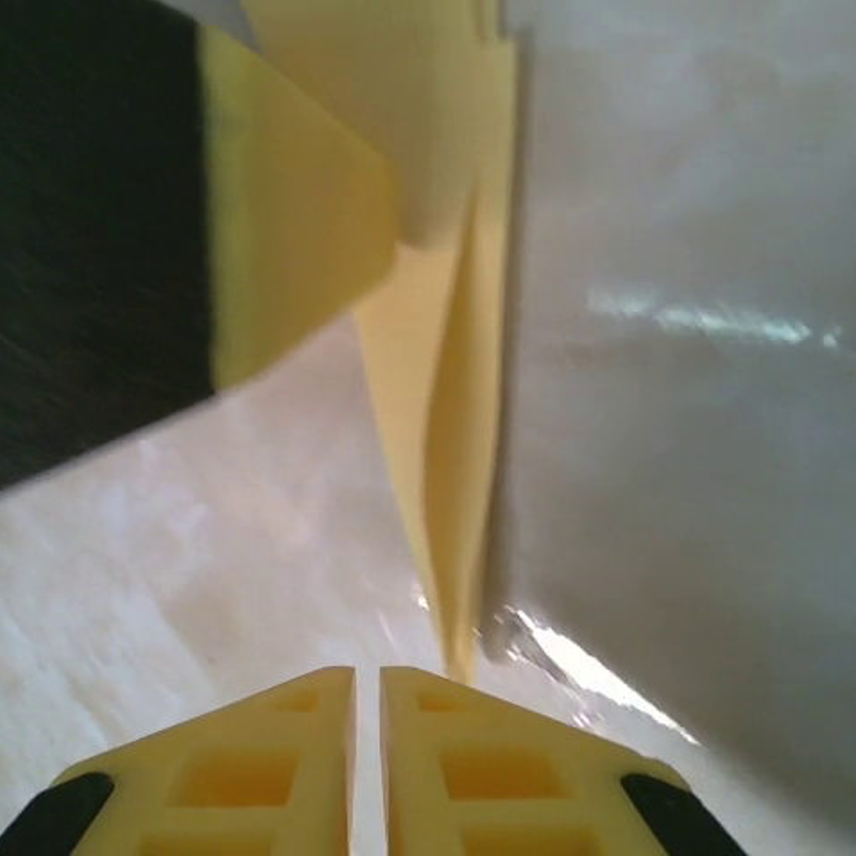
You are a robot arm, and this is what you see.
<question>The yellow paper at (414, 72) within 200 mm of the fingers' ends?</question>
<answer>Yes.</answer>
